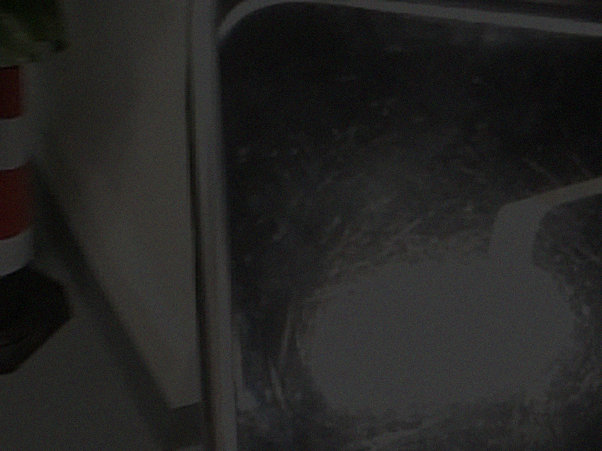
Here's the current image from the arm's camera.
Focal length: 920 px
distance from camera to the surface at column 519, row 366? About 0.201 m from the camera.
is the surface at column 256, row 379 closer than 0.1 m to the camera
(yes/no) No
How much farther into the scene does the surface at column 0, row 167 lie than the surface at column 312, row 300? About 1.050 m further away.
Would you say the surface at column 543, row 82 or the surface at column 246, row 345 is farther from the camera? I'd go with the surface at column 543, row 82.
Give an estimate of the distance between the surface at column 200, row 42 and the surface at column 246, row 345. Best guess: 0.059 m.
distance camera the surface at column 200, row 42 Close to 0.141 m.
